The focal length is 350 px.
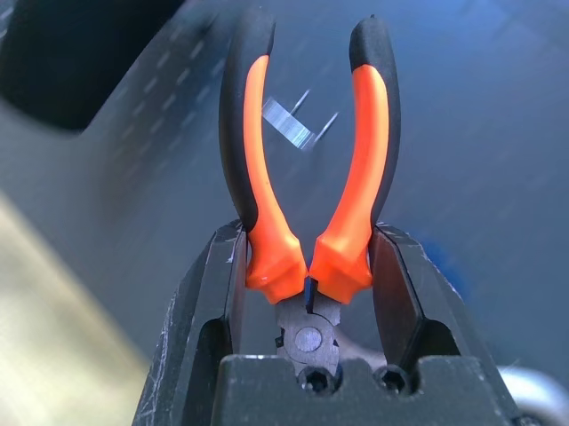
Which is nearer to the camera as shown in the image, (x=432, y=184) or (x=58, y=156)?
(x=432, y=184)

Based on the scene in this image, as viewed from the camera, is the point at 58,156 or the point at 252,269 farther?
the point at 58,156

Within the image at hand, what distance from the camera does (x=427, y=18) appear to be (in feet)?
0.718

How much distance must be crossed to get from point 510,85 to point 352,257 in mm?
171

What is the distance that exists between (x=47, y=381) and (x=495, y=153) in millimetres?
391

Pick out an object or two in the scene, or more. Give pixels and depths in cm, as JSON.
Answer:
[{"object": "pliers", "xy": [273, 252], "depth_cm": 10.9}]

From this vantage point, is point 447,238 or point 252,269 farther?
point 447,238

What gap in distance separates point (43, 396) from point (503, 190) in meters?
0.383

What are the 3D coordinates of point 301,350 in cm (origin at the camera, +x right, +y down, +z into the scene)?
(0.7, 4.5, 11.2)

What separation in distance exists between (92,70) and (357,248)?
202 millimetres

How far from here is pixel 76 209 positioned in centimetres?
36.8

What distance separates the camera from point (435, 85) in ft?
0.729

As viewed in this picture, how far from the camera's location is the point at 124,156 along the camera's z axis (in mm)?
331

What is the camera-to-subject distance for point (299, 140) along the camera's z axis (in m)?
0.261

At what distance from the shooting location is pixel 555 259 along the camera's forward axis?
0.210m

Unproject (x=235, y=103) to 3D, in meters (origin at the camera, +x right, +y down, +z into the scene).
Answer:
(-0.013, -0.031, 0.104)

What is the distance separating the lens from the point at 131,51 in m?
0.221

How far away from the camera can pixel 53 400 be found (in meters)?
0.293
